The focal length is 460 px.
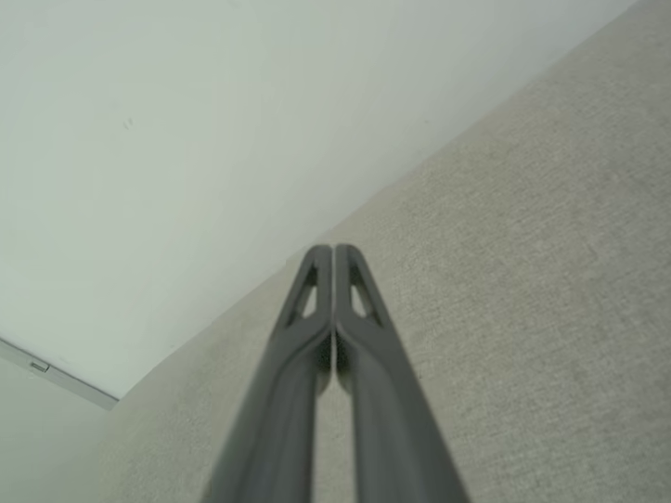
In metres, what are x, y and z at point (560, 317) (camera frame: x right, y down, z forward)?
(0.106, 0.031, 0.217)

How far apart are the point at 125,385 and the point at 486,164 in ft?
3.190

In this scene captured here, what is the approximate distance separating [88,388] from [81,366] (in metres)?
0.084

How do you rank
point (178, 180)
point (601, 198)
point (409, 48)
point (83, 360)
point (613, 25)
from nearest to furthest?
1. point (601, 198)
2. point (613, 25)
3. point (409, 48)
4. point (178, 180)
5. point (83, 360)

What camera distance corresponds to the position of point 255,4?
537 millimetres

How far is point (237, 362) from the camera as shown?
1.451ft

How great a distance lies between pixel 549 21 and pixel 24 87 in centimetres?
69.7

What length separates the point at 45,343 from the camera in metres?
0.957

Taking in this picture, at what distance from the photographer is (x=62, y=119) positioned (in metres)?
0.642

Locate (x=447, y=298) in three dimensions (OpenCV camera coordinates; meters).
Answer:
(0.068, 0.028, 0.280)

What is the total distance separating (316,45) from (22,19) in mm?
383

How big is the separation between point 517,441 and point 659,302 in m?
0.083

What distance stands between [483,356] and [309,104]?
0.464 meters

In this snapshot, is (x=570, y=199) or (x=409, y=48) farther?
(x=409, y=48)

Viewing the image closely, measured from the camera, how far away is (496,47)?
21.73 inches

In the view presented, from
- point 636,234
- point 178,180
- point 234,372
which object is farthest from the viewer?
point 178,180

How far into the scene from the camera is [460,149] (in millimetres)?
394

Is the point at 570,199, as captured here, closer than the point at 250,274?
Yes

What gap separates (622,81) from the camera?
29.1 centimetres

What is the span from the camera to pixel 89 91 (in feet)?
2.017

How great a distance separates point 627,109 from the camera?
0.271 metres

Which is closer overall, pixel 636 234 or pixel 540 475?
pixel 540 475

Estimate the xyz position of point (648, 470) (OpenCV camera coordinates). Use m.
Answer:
(0.108, 0.076, 0.159)
